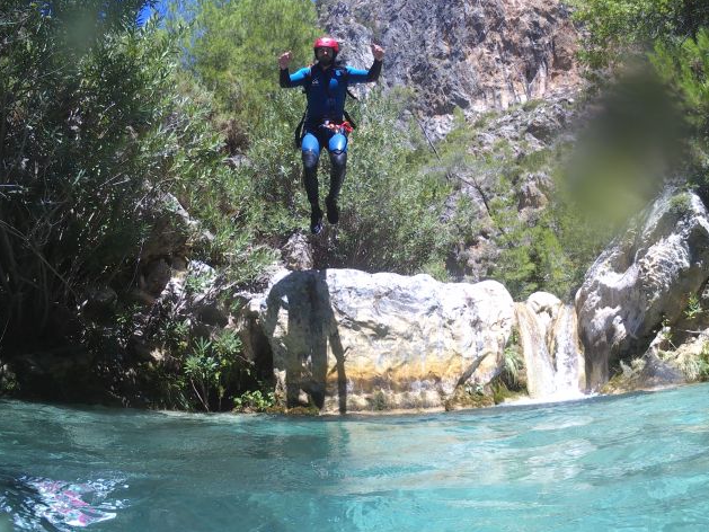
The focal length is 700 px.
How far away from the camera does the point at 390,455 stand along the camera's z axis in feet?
18.4

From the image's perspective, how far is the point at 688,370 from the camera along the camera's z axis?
9.83 metres

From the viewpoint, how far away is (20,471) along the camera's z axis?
14.3 feet

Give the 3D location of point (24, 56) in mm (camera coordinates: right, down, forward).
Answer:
(-4057, -2576, 8762)

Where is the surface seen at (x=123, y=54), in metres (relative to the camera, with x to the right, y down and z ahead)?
(-3.07, -2.81, 9.41)

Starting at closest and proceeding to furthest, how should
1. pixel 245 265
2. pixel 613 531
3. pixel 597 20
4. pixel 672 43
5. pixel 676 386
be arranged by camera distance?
pixel 613 531 < pixel 676 386 < pixel 245 265 < pixel 672 43 < pixel 597 20

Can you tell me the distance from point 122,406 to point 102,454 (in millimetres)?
4884

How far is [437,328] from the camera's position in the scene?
9.96 metres

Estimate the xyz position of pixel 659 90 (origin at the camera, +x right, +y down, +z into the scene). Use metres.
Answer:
(5.67, -3.25, 12.71)

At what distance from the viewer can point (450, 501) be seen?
3983 mm

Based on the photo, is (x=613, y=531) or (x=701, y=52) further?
(x=701, y=52)

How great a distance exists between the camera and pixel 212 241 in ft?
38.7

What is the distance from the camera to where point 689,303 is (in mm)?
10680

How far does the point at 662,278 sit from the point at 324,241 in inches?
305

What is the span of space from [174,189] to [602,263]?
7.71m

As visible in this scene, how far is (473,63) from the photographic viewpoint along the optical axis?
63123 millimetres

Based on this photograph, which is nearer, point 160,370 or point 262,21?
point 160,370

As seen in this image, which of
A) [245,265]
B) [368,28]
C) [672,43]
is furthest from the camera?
[368,28]

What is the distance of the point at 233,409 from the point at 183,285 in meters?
2.28

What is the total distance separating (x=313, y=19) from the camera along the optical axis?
24.7 metres

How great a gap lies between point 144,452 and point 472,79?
6114 centimetres

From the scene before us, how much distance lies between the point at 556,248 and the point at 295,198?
12923 millimetres

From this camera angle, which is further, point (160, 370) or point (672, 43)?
point (672, 43)
